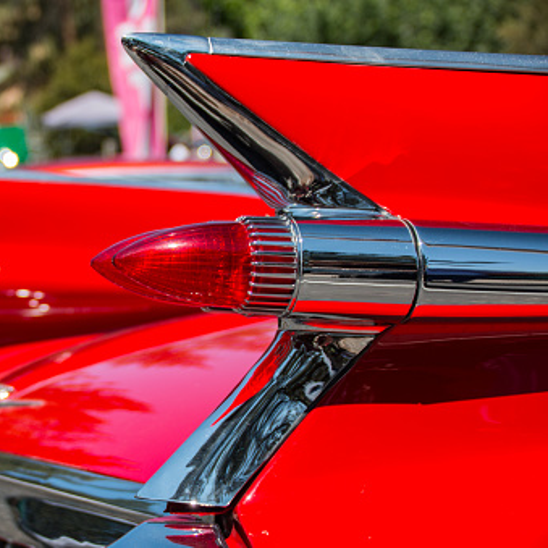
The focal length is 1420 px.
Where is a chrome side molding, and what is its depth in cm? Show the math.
Position in the image: (254, 419)
Edges: (168, 501), (361, 333)
Size in the image = √((361 - 168)² + (501 - 333)²) = 256 px
Physical size ≈ 23.7 cm
Depth = focal length · physical size / size in the image = 1420 · 23.7 / 256 = 131.5 cm
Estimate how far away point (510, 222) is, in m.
1.30
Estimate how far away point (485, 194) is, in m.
1.30
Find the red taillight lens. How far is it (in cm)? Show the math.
Position in the image: (209, 265)
Edges: (92, 264), (295, 265)
Size in the image = √((295 - 92)² + (265 - 264)²) = 203 px
Physical size ≈ 18.0 cm
Depth = focal length · physical size / size in the image = 1420 · 18.0 / 203 = 125.9 cm
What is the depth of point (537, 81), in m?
1.31
